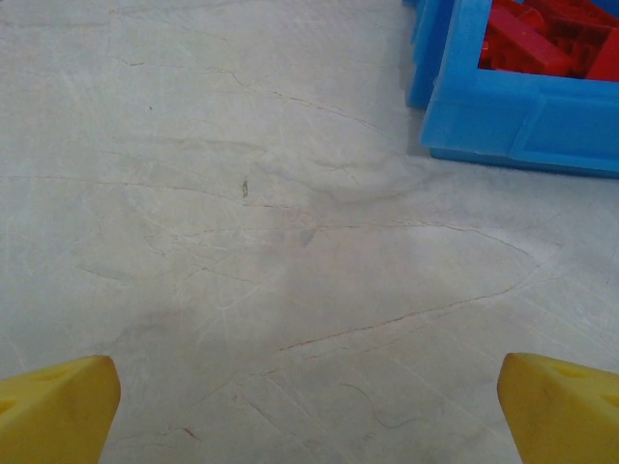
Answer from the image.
Give a pixel on any tray wall, and its distance along the optical axis in cm. x=522, y=126, 15.8 centimeters
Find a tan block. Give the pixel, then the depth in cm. No tan block visible
Need depth of the red legos seen at x=542, y=39 from the camera. 20.9 centimeters
